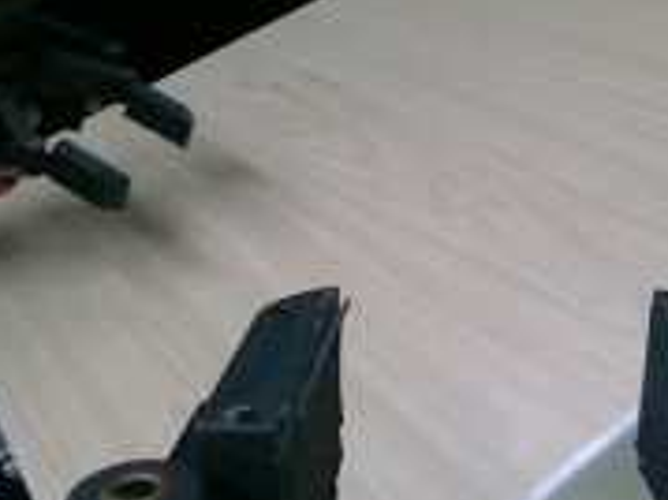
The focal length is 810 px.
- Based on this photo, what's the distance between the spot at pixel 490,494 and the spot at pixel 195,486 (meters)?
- 0.237 meters.
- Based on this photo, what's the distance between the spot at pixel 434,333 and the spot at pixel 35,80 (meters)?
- 0.269 meters.
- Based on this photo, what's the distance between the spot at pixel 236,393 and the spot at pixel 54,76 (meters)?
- 0.434 meters.
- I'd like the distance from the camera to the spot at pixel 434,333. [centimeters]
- 35.6 centimeters.
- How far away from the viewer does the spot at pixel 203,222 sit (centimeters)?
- 49.4 centimeters.
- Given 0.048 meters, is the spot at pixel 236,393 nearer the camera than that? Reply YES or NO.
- NO.
